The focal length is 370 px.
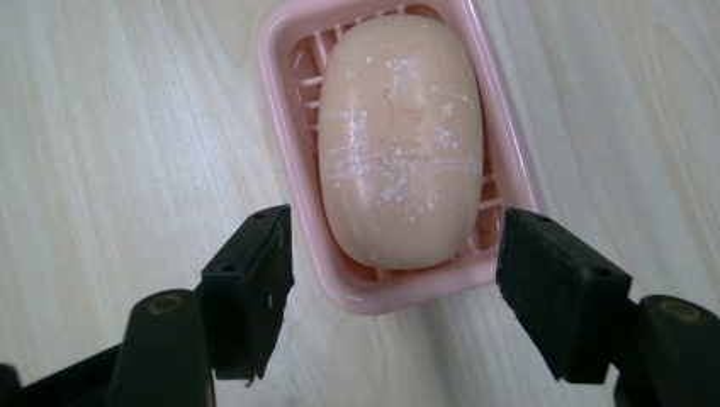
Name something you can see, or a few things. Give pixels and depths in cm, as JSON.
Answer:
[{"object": "soap", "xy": [399, 139], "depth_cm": 12.3}]

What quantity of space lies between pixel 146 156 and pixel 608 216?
213mm

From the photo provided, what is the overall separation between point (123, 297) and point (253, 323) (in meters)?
0.137

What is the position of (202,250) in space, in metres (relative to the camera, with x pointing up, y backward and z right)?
(-0.022, -0.170, -0.072)

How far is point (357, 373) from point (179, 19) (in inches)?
7.31

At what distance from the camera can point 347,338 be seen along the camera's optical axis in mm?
164

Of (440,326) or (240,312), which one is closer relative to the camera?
(240,312)

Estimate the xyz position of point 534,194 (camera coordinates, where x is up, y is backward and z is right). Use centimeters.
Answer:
(0.3, -13.2, 6.3)

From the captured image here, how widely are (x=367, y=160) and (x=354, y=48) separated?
0.040m

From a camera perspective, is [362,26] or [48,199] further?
[48,199]

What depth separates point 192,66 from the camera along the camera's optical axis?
174 mm

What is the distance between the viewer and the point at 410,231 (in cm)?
12.3

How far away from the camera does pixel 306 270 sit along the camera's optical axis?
0.547 ft

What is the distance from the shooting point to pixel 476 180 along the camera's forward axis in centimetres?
12.6

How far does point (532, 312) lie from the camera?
82 mm

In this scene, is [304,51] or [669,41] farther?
[669,41]

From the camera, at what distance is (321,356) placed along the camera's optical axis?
0.540ft

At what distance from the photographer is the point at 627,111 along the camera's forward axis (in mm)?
163
